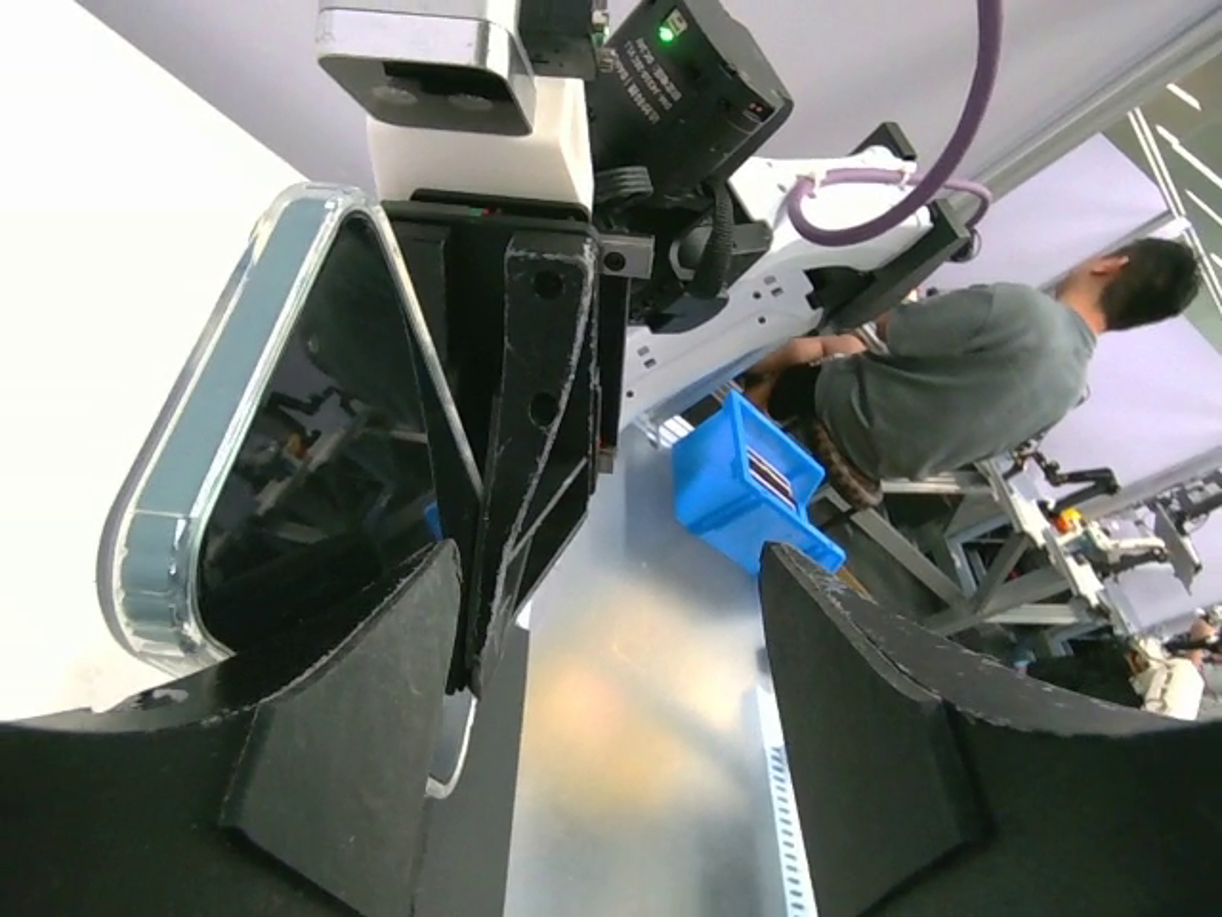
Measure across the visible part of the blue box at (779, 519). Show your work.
Real size: about 25.3 cm
Endpoints: (685, 436), (837, 570)
Size in the image = sqrt((837 - 685)^2 + (570 - 436)^2) = 203 px
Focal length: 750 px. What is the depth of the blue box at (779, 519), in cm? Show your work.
Depth = focal length * real size / size in the image = 750 * 25.3 / 203 = 93.5 cm
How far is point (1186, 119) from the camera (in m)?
2.352
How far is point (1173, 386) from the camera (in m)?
2.983
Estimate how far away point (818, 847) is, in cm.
10.8
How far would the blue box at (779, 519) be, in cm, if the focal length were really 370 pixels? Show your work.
Depth = focal length * real size / size in the image = 370 * 25.3 / 203 = 46.1 cm
